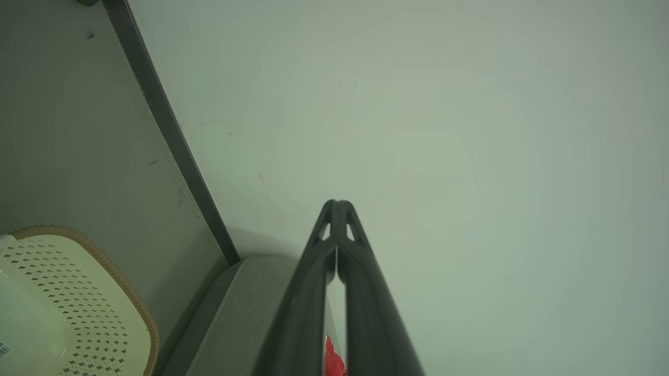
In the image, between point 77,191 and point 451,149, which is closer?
point 77,191

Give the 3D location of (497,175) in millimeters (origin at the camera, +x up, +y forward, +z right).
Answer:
(57, 598, 385)

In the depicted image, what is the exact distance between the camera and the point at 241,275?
2.378 feet

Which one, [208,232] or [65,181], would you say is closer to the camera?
[65,181]

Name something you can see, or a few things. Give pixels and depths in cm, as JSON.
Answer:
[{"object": "basket", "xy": [72, 308], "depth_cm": 37.5}]

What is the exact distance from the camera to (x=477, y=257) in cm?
75.0

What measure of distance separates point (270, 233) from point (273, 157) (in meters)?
0.254

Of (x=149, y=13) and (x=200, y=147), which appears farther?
(x=200, y=147)

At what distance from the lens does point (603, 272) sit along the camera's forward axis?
2.346ft

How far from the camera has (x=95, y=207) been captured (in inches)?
17.96

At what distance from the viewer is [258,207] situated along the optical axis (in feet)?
2.347

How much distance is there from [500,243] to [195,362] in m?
0.828

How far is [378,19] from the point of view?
45.0 cm

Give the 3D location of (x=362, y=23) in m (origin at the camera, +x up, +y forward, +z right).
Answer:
(0.324, 0.456, 0.048)

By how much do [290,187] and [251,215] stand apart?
0.544ft

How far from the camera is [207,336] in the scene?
585 mm

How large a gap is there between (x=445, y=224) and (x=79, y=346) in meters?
0.813

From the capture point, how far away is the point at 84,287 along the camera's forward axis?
0.352 metres
